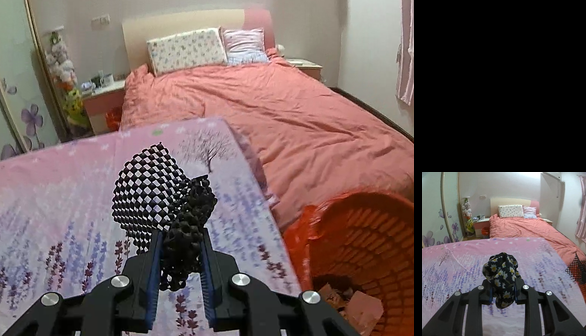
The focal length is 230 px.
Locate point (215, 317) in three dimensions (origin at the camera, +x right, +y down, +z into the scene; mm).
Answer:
(4, 47, 63)

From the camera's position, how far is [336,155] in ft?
2.616

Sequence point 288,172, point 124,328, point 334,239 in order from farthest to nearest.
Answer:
point 288,172
point 334,239
point 124,328

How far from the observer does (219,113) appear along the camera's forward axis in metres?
1.167

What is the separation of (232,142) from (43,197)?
13.85 inches

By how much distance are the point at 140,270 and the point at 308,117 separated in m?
1.182

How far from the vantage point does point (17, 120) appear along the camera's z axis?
132.8 cm

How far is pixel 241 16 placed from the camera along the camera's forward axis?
197.5 cm

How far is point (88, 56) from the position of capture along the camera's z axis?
1.908 m

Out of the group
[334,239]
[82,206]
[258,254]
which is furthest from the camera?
[334,239]

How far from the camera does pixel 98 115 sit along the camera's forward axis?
195.9 cm

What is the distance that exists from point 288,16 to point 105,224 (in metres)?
2.782

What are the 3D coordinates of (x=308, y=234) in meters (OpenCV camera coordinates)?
(0.123, 0.078, 0.252)

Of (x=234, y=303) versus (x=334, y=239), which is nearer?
(x=234, y=303)

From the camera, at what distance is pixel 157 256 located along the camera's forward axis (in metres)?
0.092

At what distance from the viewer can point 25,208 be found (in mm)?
303

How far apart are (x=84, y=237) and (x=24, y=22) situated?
2425 mm

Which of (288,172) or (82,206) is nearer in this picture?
(82,206)

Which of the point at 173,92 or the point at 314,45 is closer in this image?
the point at 173,92

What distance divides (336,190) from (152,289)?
72.2cm

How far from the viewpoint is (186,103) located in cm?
128.7

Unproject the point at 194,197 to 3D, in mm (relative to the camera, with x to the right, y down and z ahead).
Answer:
(-7, 16, 127)

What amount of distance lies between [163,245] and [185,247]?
1.0 cm
